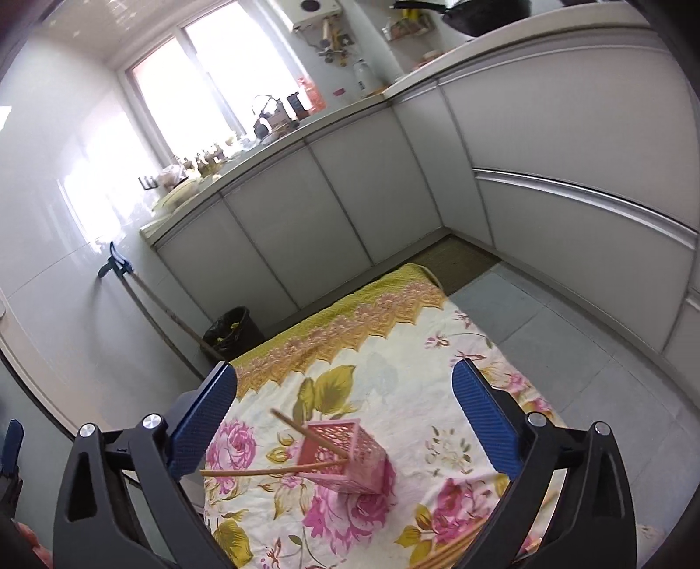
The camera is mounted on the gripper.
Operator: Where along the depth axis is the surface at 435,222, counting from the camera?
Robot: 1240 mm, roughly.
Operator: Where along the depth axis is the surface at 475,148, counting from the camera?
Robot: 673 mm, roughly.
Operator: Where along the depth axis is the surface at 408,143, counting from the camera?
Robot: 1040 mm, roughly.
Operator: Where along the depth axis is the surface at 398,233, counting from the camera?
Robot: 1222 mm, roughly.
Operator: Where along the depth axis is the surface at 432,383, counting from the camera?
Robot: 383 mm, roughly.
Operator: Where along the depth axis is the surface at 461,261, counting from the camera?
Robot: 1101 mm, roughly.
